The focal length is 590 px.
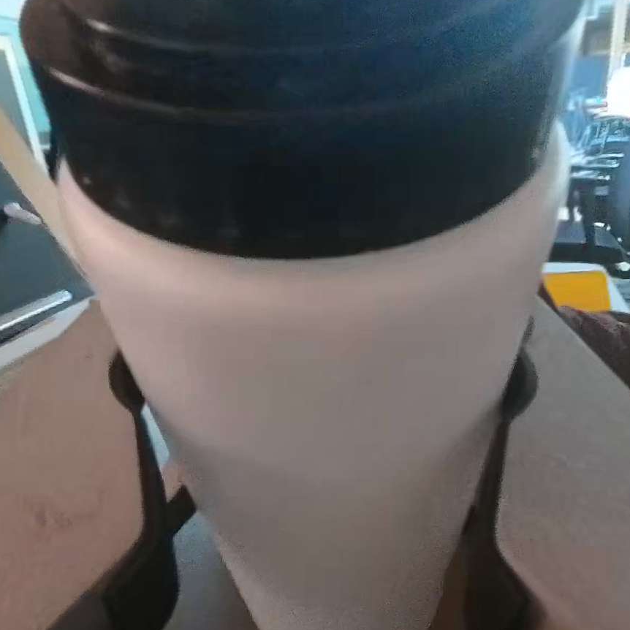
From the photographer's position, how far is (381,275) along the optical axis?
62 mm

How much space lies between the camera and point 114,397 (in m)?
0.095

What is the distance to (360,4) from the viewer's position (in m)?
0.058

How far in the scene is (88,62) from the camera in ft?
0.195

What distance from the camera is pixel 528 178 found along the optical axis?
68mm

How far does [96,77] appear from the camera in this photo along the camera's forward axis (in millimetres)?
58

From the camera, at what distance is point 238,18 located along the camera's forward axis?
0.057 m

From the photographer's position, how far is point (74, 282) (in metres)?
0.438

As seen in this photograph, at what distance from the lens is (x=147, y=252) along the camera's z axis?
6.6 cm
